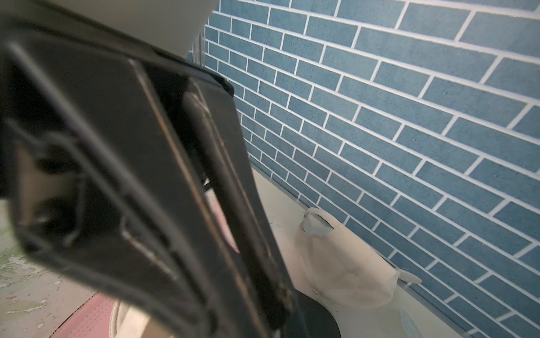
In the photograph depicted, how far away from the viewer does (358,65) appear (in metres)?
0.397

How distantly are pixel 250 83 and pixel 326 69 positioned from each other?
26.5 centimetres

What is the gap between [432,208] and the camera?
0.385m

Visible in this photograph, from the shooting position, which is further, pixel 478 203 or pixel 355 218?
pixel 355 218

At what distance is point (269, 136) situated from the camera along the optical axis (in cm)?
62.6

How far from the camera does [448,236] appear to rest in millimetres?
381

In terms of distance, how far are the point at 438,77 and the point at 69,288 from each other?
2.283ft

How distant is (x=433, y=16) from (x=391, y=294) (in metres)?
0.432

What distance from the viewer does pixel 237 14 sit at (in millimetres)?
564

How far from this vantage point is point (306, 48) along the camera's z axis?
45.8 centimetres

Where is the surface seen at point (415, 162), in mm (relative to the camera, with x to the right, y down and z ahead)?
(289, -24, 382)

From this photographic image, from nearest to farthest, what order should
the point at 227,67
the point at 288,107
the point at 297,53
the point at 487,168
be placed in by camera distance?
the point at 487,168
the point at 297,53
the point at 288,107
the point at 227,67

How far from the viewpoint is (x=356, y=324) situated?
0.366 m

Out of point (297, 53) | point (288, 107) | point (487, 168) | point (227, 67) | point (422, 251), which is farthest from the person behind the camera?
point (227, 67)

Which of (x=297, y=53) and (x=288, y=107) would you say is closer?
(x=297, y=53)

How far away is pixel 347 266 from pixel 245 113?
1.741 ft

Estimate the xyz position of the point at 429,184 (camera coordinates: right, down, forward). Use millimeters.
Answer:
(313, 17, 377)

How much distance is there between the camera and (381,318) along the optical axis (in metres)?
0.383

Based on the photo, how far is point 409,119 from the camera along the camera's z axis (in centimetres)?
36.8

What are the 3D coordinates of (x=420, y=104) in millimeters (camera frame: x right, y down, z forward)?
(275, -123, 350)

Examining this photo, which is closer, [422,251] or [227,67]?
[422,251]

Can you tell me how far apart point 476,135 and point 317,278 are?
36.0cm

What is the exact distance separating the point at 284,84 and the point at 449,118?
1.204ft
